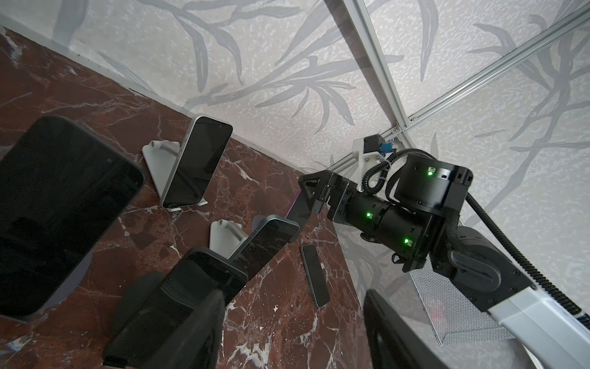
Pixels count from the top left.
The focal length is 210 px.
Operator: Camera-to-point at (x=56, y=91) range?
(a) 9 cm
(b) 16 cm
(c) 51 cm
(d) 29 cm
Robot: d
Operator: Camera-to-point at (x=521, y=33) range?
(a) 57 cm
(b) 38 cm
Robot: a
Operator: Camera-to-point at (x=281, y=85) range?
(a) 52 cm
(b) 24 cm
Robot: a
